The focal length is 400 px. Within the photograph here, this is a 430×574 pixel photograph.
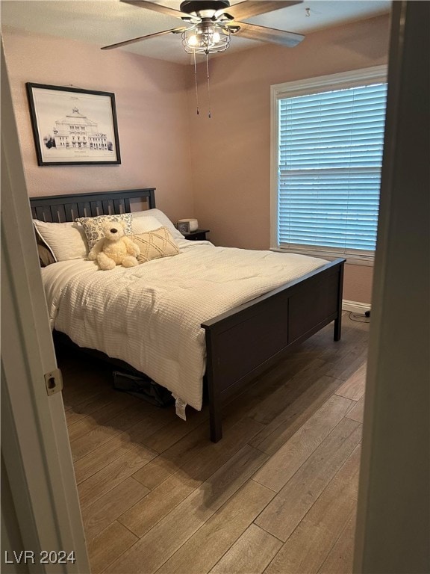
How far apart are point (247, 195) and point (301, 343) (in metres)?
2.18

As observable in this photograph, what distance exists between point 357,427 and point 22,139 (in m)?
3.41

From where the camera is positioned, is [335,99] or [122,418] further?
[335,99]

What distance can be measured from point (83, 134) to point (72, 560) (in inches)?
140

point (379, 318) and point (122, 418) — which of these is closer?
point (379, 318)

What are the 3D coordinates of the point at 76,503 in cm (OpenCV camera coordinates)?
(-39, 60, 110)

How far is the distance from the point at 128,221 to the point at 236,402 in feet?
6.26

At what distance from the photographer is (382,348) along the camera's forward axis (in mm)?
691

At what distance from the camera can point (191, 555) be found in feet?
5.14

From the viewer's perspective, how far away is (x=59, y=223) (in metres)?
3.43

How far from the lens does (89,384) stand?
2889mm

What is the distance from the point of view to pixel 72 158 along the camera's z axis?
3.71 meters

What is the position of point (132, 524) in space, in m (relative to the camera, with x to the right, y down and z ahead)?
(-0.36, 1.03, 1.72)

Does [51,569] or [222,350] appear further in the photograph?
[222,350]

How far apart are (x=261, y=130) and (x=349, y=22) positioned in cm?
120

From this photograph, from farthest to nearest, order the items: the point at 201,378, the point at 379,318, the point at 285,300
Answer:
the point at 285,300, the point at 201,378, the point at 379,318

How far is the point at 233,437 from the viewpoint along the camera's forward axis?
225 centimetres

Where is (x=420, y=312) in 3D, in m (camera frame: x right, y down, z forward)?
(0.33, 0.04, 0.64)

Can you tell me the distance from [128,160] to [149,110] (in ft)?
2.03

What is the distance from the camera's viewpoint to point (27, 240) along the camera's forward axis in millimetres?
888

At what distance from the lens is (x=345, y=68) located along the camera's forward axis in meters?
3.52

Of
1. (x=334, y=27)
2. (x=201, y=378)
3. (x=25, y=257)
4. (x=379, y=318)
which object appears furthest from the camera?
(x=334, y=27)

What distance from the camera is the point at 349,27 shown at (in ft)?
11.2
